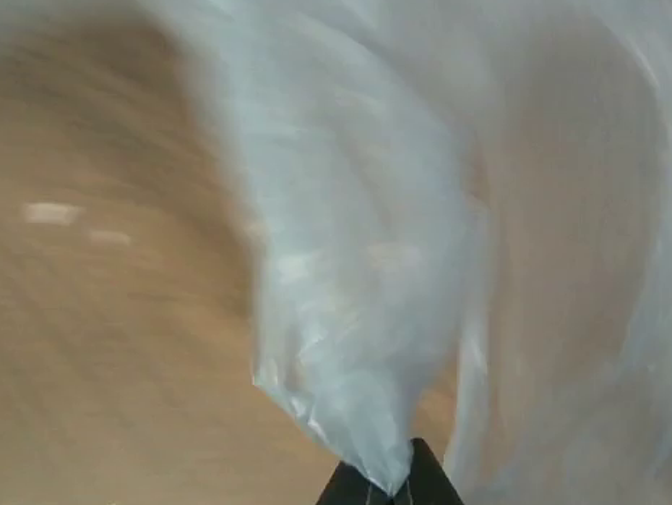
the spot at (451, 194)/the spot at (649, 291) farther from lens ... the spot at (451, 194)
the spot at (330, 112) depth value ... 29.7 cm
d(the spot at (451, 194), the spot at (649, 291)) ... 9.5 cm
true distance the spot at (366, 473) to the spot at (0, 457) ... 25.7 cm
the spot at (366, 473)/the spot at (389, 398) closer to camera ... the spot at (366, 473)
